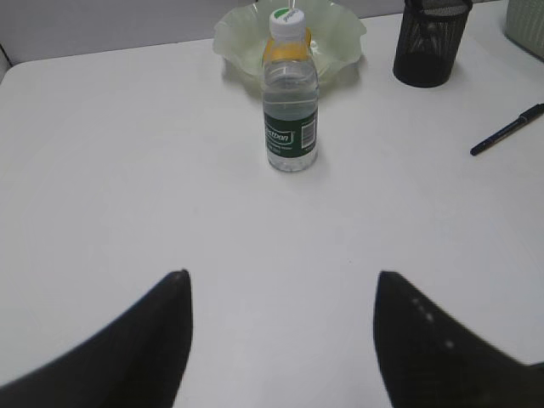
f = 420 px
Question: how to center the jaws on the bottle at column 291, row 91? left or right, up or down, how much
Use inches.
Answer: 0.6 in right, 0.7 in up.

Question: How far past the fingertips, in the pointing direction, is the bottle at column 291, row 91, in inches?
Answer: 12.1 in.

